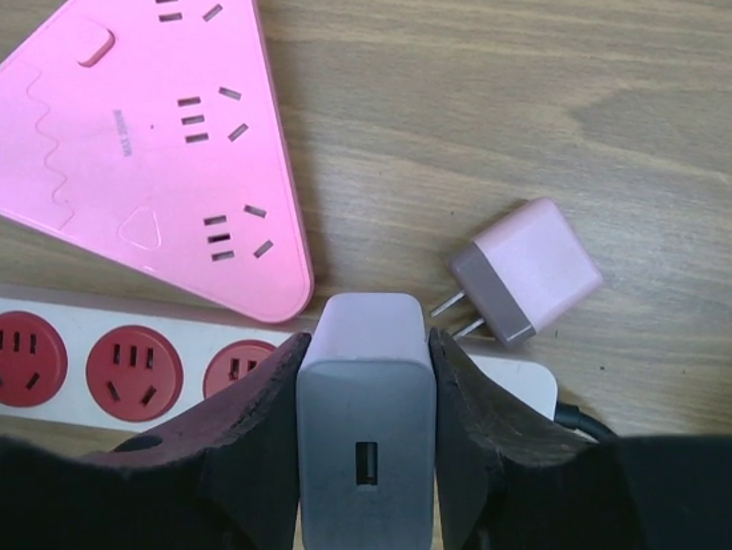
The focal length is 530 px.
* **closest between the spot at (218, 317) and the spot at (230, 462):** the spot at (230, 462)
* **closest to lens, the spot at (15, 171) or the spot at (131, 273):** the spot at (15, 171)
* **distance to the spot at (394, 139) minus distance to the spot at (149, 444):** 134 mm
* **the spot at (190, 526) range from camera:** 62 mm
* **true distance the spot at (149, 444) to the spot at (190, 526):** 20 mm
